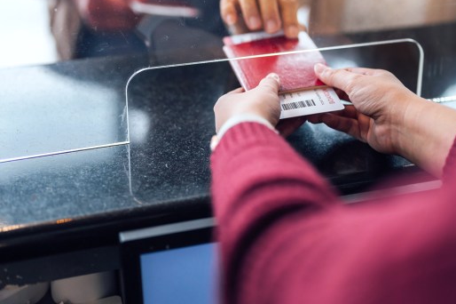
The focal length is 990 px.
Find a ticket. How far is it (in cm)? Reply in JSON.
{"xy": [310, 102], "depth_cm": 133.4}
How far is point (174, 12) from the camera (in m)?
1.323
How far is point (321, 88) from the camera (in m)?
1.366
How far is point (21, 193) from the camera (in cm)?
127.0
